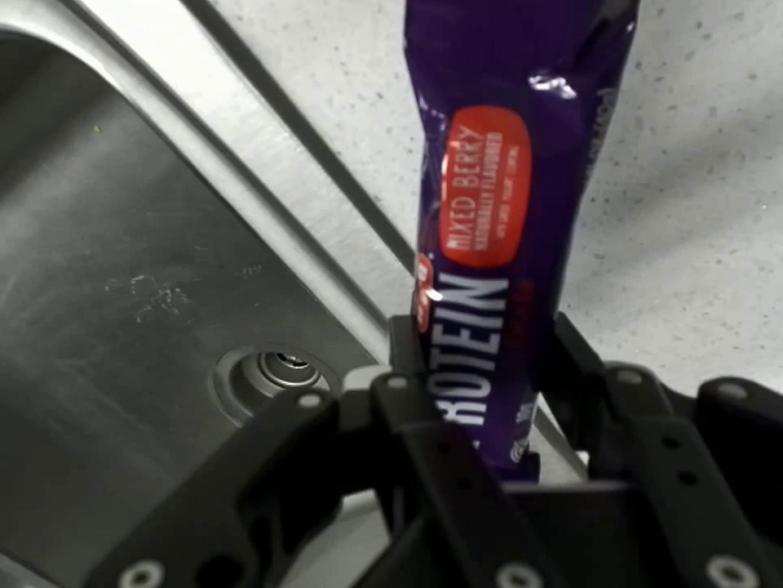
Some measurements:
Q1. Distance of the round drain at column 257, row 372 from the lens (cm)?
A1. It's about 51.8 centimeters away.

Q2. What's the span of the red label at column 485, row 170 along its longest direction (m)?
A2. Approximately 0.035 meters.

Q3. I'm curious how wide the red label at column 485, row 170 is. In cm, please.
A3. About 1.8 centimeters, judging by the image.

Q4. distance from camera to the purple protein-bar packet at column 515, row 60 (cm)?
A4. The depth is 11.3 centimeters.

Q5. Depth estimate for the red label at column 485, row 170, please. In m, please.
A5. Around 0.123 meters.

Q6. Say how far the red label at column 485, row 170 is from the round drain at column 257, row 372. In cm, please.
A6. Around 42.5 centimeters.

